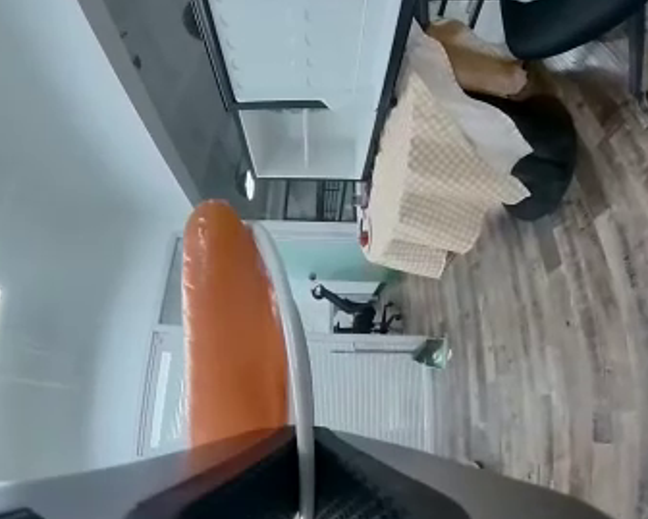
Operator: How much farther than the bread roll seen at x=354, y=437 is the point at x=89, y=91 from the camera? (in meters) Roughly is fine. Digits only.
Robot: no bread roll in this image
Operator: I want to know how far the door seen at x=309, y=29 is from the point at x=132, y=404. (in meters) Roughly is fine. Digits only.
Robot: 2.6
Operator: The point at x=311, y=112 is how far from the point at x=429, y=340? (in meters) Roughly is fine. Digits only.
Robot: 1.7
